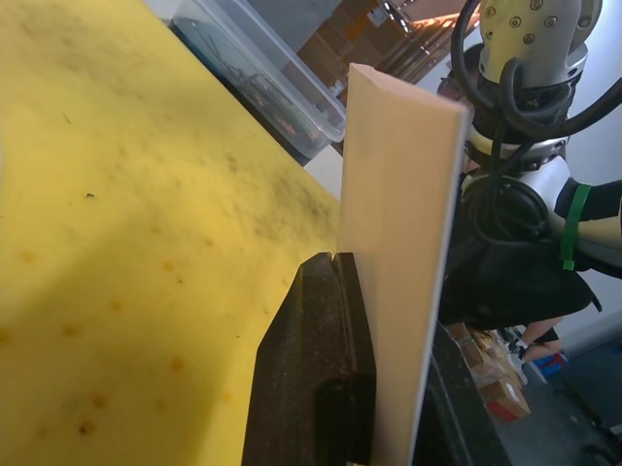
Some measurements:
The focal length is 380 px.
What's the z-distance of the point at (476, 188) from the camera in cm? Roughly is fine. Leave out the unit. 31
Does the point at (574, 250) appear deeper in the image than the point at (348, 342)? yes
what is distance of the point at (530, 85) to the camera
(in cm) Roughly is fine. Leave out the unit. 21
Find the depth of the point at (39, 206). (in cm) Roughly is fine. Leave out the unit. 13
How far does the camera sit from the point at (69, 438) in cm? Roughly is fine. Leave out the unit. 10
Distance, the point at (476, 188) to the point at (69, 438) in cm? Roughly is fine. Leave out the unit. 30
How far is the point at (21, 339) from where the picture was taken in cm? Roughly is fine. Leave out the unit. 10
